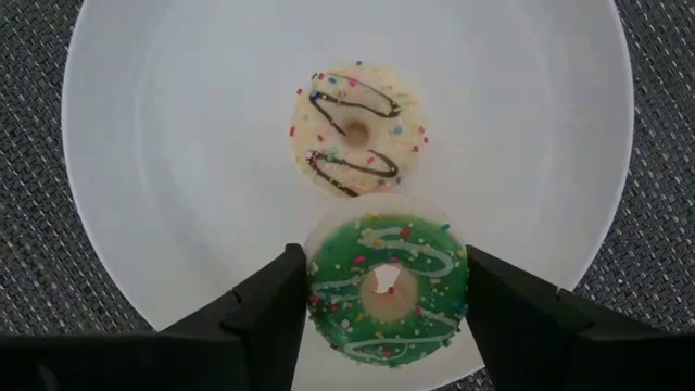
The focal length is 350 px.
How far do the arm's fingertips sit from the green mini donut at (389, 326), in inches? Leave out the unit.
0.9
